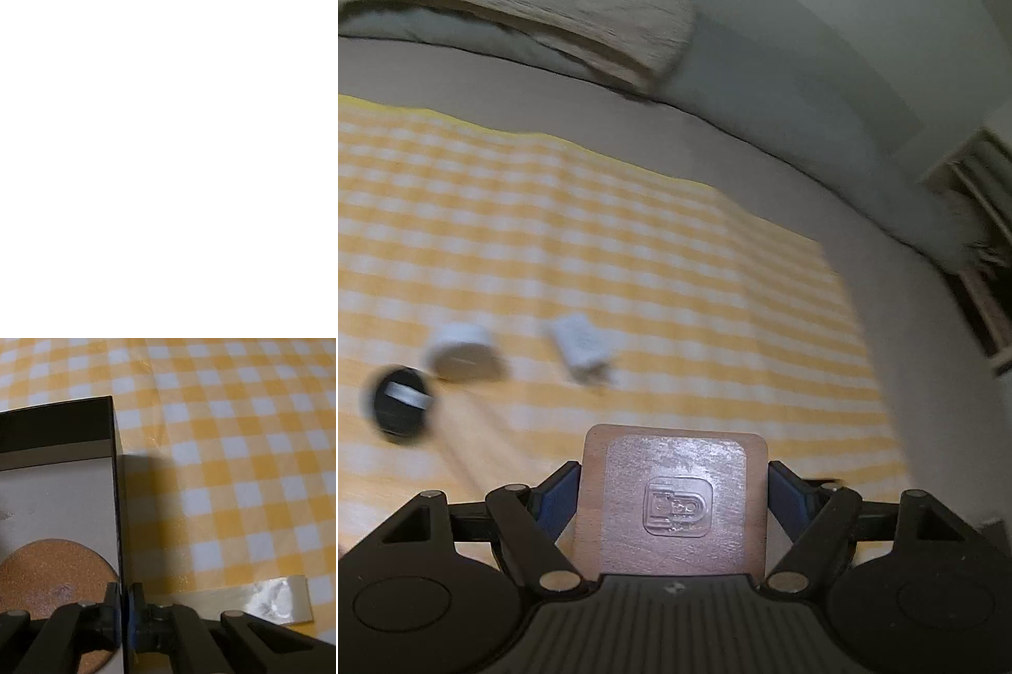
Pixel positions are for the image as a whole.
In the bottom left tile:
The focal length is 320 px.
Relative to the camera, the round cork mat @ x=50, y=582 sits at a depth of 19.8 cm.
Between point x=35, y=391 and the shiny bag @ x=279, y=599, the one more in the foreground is the shiny bag @ x=279, y=599.
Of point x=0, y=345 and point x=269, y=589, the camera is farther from point x=0, y=345.
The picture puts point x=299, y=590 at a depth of 20.1 cm.
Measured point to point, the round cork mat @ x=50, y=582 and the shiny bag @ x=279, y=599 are 15.0 cm apart.
